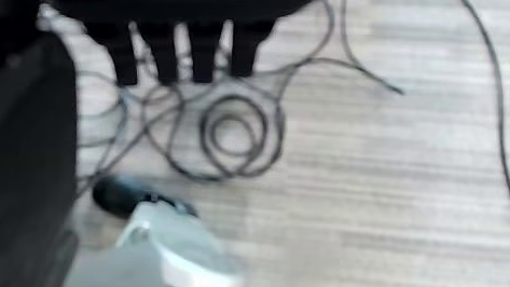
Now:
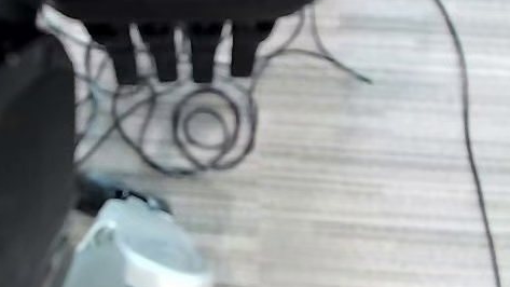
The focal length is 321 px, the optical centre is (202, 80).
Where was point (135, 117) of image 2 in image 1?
[164, 123]
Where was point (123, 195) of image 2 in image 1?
[152, 199]
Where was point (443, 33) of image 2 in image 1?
[478, 43]
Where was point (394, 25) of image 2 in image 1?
[426, 34]
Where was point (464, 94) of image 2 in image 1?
[499, 106]
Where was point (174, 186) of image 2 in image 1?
[200, 191]
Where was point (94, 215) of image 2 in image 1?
[126, 216]
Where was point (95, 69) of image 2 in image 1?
hidden
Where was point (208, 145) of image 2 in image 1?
[235, 152]
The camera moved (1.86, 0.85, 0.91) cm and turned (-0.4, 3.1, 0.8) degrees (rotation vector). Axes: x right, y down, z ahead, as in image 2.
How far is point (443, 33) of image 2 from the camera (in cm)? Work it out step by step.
In image 1: (478, 43)
Lens distortion: small
With the camera's turn undone = (478, 43) rotated by (0.4, -3.1, -0.8) degrees = (449, 39)
Shift in x = 449 − 443 = 6 px, too small to triangulate
Depth by eye ≈ 57.7 cm
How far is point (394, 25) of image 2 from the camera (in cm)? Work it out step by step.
In image 1: (426, 34)
Lens distortion: small
With the camera's turn undone = (426, 34) rotated by (0.4, -3.1, -0.8) degrees = (401, 30)
Shift in x = 401 − 394 = 7 px, too small to triangulate
Depth by eye ≈ 58.7 cm
